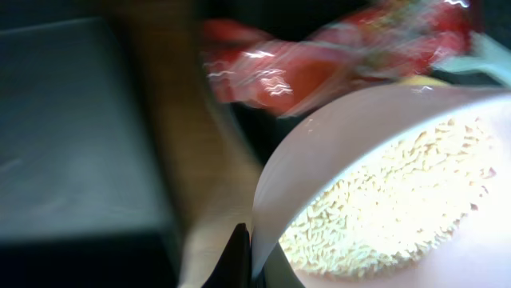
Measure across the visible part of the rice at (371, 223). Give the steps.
Real size ≈ 9.9 cm
Endpoints: (303, 270), (492, 141)
Size in pixels = √((492 − 303)² + (270 − 141)²) = 229 px
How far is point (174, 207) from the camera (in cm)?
20.1
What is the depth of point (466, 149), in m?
0.109
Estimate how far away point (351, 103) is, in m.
0.095
